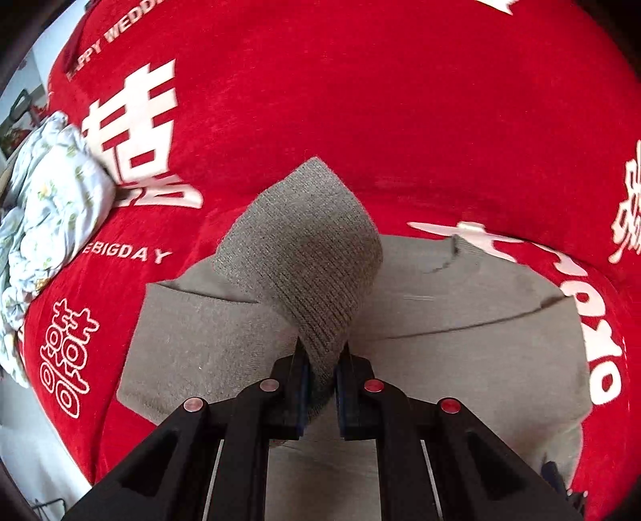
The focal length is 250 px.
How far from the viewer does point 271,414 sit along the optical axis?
0.228ft

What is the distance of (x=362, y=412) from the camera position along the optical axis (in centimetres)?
7.1

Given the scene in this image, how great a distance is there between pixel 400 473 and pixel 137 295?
36.0cm

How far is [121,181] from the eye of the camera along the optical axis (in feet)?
1.14

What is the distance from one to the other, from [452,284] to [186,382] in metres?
0.28

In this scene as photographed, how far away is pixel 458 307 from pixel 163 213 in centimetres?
46.9

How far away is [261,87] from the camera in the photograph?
20.9cm

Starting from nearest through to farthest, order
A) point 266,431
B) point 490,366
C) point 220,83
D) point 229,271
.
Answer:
point 266,431 < point 229,271 < point 490,366 < point 220,83

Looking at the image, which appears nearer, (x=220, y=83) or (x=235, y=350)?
(x=235, y=350)

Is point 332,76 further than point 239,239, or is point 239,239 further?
point 332,76

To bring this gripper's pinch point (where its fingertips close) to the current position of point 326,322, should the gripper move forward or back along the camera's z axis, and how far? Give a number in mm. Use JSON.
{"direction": "back", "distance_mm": 33}

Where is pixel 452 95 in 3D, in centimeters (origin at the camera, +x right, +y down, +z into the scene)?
(12.2, -16.8, 16.3)

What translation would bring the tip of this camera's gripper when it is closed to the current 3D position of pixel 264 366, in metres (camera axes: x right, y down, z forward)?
(-0.045, 0.037, 0.048)

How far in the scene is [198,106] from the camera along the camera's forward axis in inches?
9.64

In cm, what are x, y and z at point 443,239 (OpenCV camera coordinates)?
(14.5, -4.1, 27.0)

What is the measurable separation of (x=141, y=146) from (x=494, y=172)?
1.676 ft

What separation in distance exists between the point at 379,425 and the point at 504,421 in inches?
7.00

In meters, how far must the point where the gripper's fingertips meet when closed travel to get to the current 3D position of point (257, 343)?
0.08

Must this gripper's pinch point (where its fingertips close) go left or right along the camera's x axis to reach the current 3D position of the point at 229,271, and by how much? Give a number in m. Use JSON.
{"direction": "left", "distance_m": 0.037}

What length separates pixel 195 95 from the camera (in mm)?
239

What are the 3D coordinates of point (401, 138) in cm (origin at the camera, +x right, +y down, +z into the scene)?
(7.6, -13.2, 20.7)

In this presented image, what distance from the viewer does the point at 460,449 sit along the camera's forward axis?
0.05m

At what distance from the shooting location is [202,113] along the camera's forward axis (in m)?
0.25

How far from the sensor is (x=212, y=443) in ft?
0.20

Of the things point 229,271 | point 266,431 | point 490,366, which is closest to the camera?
point 266,431
